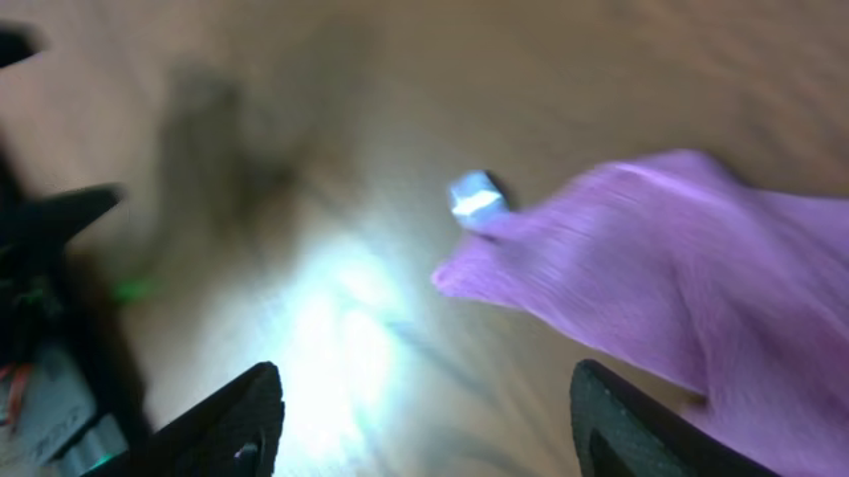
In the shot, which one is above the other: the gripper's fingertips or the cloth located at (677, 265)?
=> In the shot, the cloth located at (677, 265) is above the gripper's fingertips.
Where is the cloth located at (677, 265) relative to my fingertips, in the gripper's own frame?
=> Go 12.2 cm right, 2.7 cm down and 11.0 cm forward.
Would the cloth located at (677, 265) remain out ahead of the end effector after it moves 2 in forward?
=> yes
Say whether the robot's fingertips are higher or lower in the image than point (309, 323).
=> In the image, the robot's fingertips appear lower than point (309, 323).
